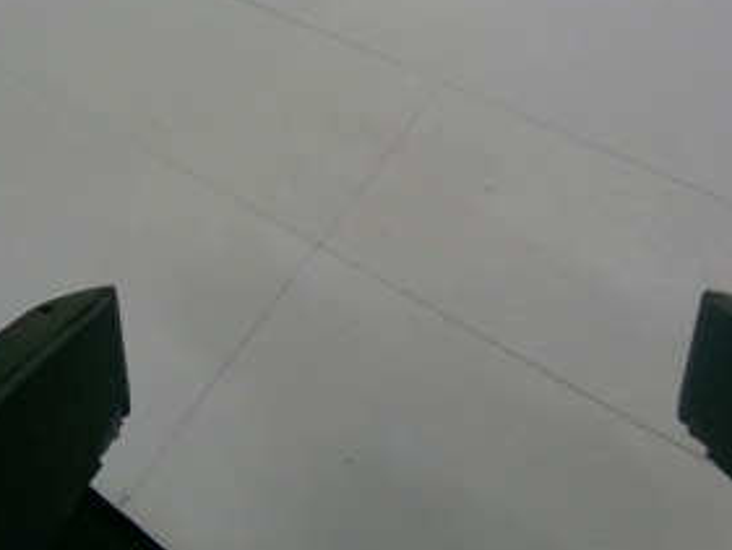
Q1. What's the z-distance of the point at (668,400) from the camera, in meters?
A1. 0.179m

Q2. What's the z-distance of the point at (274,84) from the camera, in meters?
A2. 0.247m

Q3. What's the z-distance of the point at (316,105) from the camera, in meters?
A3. 0.240m

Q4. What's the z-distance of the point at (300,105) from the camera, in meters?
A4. 0.241m

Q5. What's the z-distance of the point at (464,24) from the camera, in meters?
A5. 0.257m

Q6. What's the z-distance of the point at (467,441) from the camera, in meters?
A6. 0.177m

